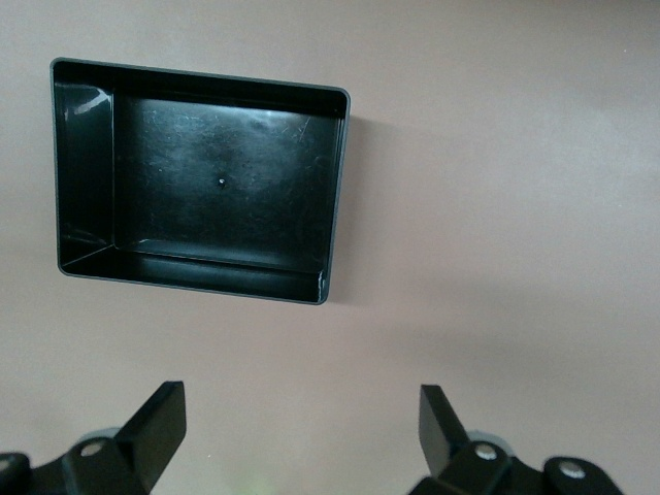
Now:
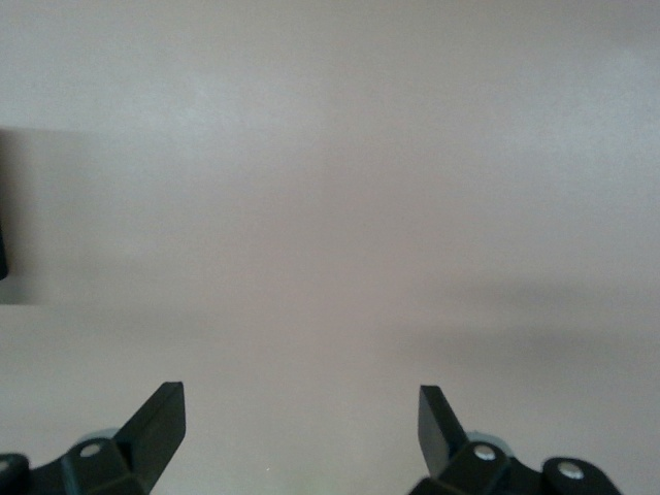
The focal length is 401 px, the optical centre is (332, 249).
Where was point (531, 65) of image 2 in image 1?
[513, 112]
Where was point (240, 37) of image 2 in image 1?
[237, 35]
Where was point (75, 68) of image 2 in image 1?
[60, 35]
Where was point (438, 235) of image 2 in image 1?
[403, 259]
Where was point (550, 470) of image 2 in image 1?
on the gripper
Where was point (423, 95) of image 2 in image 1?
[408, 123]
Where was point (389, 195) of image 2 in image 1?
[361, 214]
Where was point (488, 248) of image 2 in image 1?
[447, 277]
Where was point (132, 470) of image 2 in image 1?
on the gripper
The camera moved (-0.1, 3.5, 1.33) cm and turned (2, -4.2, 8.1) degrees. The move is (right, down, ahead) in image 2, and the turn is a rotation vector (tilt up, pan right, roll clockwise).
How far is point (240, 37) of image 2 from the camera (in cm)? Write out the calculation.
Match in image 1: (237, 35)
Lens distortion: small
Without the rotation = (237, 35) rotated by (-2, 4.2, -8.1) degrees = (242, 69)
Shift in y = 69 - 37 = 32 px
Pixels from centre = 69 - 249 = -180 px
Depth = (focal length · move down - pixels from centre · move ahead) / shift = (401 · 3.5 - (-180) · 1.33) / 32 = (1403.5 - (-239.4)) / 32 = 1642.9 / 32 = 51.3 cm
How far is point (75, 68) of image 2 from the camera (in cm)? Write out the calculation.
Match in image 1: (60, 35)
Lens distortion: small
Without the rotation = (60, 35) rotated by (-2, 4.2, -8.1) degrees = (80, 98)
Shift in y = 98 - 68 = 30 px
Pixels from centre = 98 - 249 = -151 px
Depth = (focal length · move down - pixels from centre · move ahead) / shift = (401 · 3.5 - (-151) · 1.33) / 30 = (1403.5 - (-200.83)) / 30 = 1604.33 / 30 = 53.5 cm
